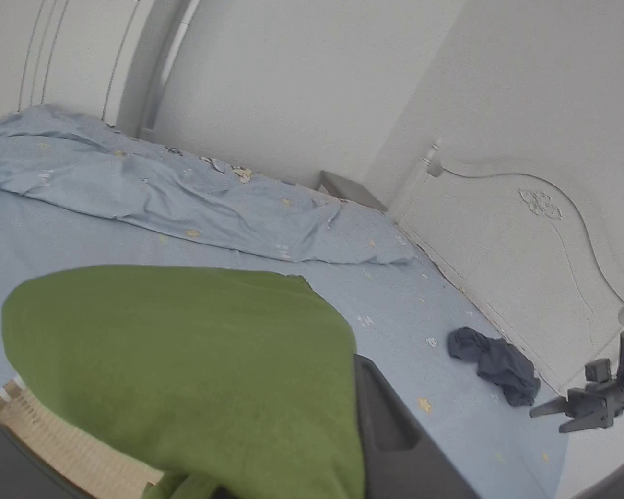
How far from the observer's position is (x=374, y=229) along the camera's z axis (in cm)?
97.2

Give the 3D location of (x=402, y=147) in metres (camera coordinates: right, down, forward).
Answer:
(0.642, -0.729, 1.612)

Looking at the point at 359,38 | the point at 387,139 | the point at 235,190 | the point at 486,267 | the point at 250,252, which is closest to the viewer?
the point at 250,252

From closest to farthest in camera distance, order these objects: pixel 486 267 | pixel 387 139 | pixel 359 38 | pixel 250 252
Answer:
pixel 250 252
pixel 486 267
pixel 359 38
pixel 387 139

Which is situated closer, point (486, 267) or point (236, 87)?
point (486, 267)

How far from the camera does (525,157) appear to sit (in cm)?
87.7

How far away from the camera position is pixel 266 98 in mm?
1327

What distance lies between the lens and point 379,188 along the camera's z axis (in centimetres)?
178.7

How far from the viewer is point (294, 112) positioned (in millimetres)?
1436

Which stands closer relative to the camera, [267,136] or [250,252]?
[250,252]

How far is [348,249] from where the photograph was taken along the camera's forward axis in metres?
0.822

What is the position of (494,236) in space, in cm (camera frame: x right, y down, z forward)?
(85.6, -4.7, 98.5)

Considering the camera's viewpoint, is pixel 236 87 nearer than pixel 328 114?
Yes

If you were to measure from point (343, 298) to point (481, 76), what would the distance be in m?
1.560

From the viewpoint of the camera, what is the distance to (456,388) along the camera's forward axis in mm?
523

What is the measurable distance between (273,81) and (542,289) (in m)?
1.749

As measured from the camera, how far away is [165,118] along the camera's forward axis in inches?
47.40

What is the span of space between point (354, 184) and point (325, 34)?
106.5 centimetres

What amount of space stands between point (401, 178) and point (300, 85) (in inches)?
35.69

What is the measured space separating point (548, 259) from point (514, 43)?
4.175 feet

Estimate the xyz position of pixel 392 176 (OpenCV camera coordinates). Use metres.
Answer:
(0.574, -0.521, 1.674)

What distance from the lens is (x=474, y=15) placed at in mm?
1064

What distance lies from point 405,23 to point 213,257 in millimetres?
1889
